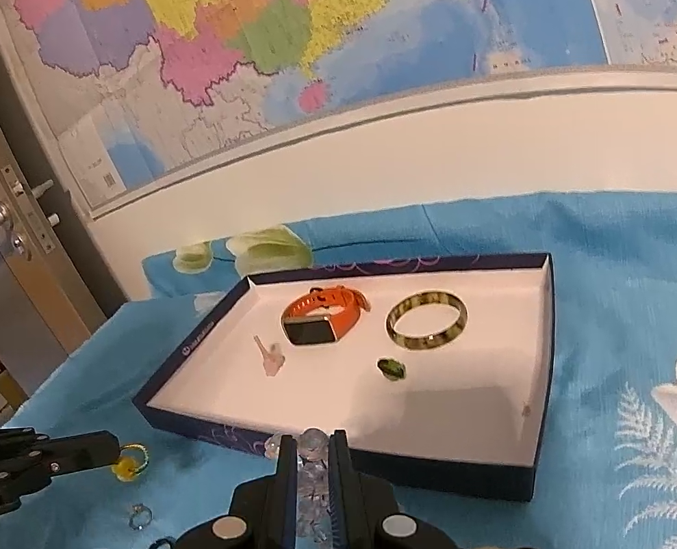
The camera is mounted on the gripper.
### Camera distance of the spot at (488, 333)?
Roughly 279 mm

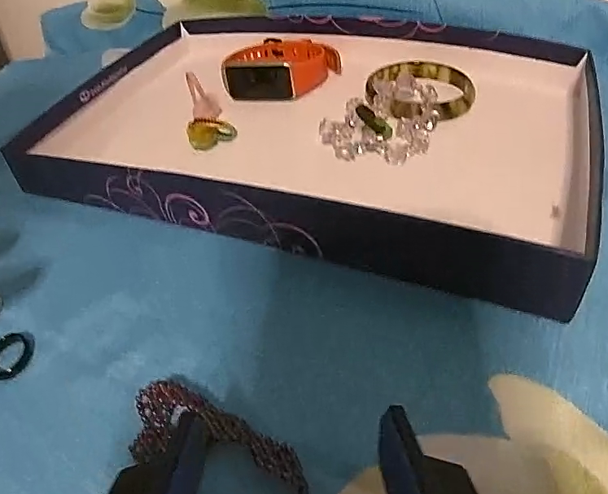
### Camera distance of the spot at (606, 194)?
Roughly 198 mm

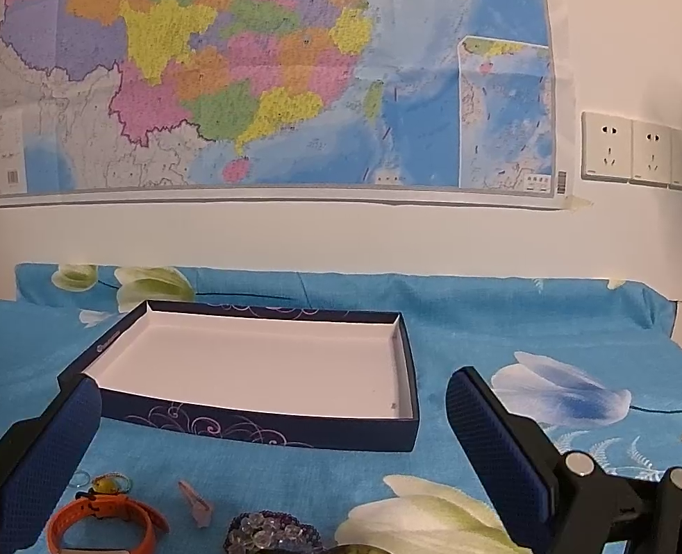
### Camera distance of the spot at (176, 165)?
Roughly 509 mm

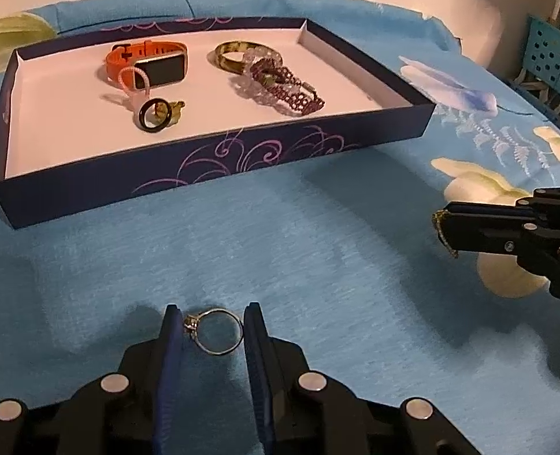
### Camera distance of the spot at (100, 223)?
Roughly 153 mm

